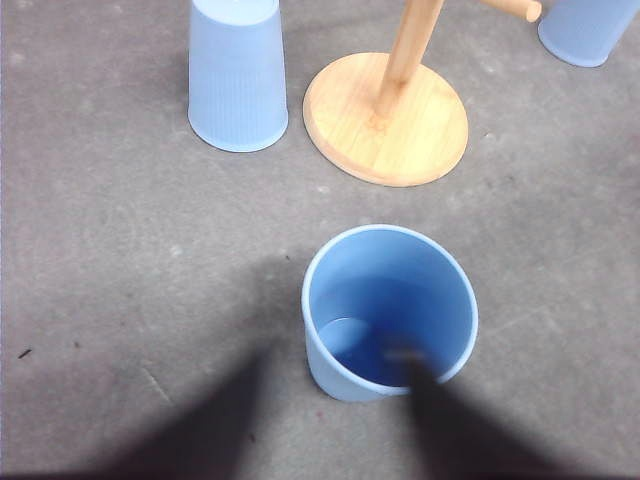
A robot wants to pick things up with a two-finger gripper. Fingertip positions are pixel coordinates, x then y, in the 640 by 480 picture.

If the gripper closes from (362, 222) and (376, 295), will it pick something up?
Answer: Yes

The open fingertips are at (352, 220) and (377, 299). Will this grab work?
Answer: Yes

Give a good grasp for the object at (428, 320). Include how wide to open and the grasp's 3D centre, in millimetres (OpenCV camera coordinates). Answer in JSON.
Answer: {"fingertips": [[320, 404], [345, 355]], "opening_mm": 26, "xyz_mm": [0, 67, 218]}

